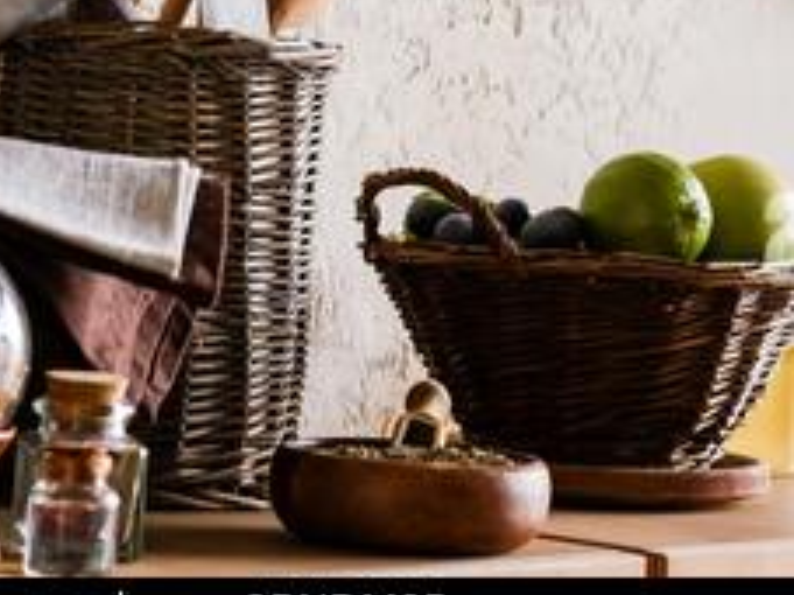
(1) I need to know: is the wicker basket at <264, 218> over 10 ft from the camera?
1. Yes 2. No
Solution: 2
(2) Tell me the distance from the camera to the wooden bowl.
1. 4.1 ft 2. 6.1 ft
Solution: 2
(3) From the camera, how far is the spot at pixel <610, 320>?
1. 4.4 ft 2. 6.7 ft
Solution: 2
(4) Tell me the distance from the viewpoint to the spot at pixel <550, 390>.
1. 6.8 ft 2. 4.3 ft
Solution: 1
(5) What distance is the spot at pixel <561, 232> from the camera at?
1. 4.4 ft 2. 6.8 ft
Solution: 2
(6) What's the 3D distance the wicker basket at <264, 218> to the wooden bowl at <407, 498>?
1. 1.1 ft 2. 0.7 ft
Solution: 2
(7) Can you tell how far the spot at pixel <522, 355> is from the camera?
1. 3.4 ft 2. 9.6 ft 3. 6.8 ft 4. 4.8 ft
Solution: 3
